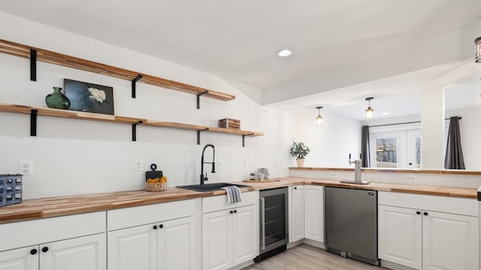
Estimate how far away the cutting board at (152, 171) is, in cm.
248.2
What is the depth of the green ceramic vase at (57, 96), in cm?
186.9
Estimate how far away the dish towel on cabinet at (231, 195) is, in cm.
244.9
